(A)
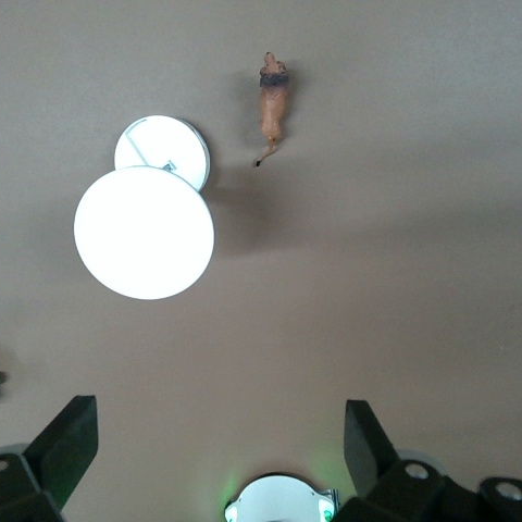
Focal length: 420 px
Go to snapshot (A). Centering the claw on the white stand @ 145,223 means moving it 3 inches to the left and 3 inches up.
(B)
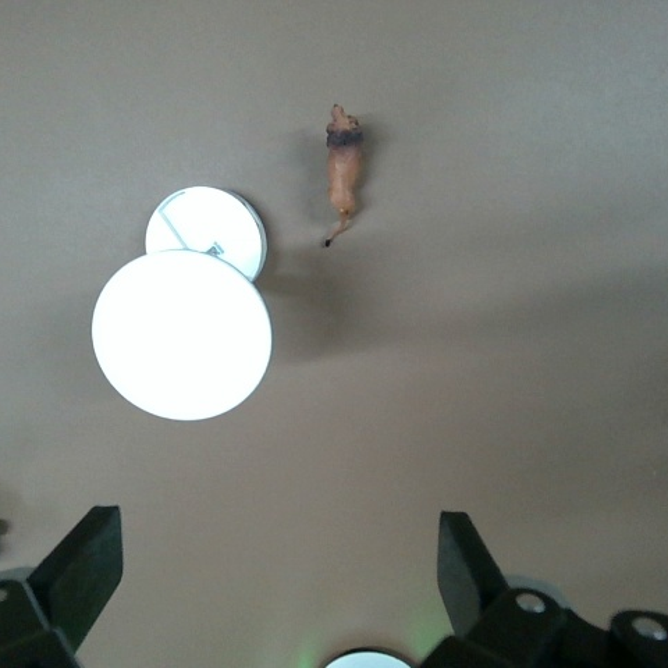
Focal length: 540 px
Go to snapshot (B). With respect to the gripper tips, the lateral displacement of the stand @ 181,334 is 3 inches to the left.
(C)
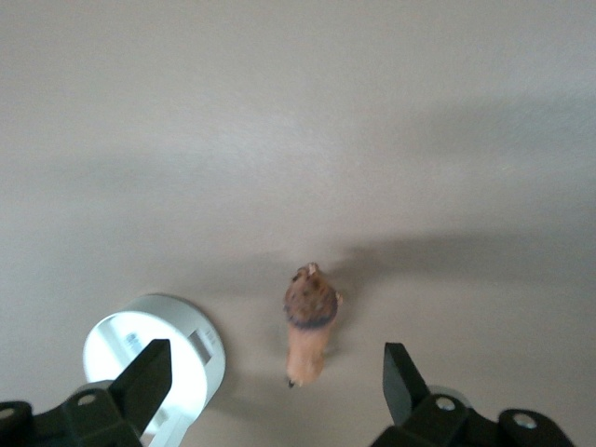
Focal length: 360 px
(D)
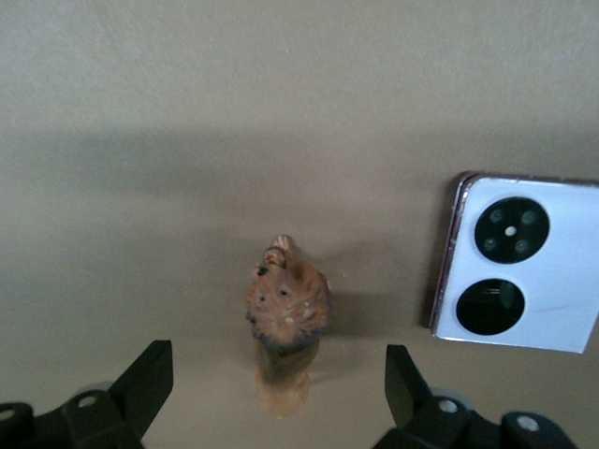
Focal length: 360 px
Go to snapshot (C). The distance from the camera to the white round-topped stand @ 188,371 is 11 inches.
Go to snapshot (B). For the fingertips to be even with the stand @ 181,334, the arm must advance 8 inches.
